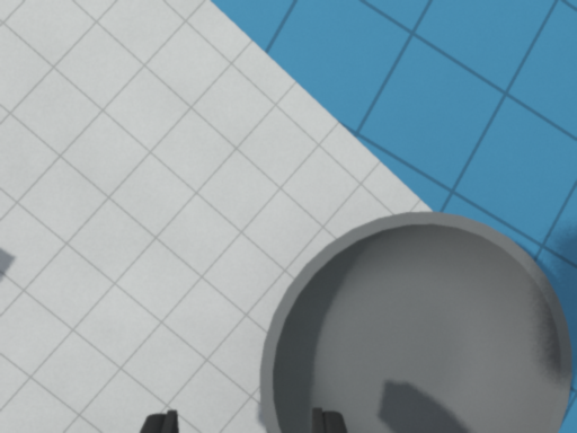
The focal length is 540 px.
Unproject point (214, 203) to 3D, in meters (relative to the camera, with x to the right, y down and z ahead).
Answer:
(-0.020, -0.003, 0.143)

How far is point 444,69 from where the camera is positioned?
0.152m

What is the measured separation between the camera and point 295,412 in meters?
0.134

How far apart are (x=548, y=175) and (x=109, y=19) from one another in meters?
0.129

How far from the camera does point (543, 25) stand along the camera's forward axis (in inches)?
6.12

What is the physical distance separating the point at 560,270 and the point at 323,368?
0.077 meters

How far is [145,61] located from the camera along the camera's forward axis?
13.9 centimetres

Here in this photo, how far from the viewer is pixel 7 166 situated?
0.135 m

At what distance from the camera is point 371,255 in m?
0.138

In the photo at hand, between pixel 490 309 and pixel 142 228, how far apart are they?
9.5 cm

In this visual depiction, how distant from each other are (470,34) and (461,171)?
39mm

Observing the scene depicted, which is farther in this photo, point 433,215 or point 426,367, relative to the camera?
point 426,367

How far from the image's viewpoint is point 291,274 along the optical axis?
0.480 ft

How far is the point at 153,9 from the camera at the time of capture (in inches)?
5.46

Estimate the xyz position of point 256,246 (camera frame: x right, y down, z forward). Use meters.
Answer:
(-0.009, 0.008, 0.145)
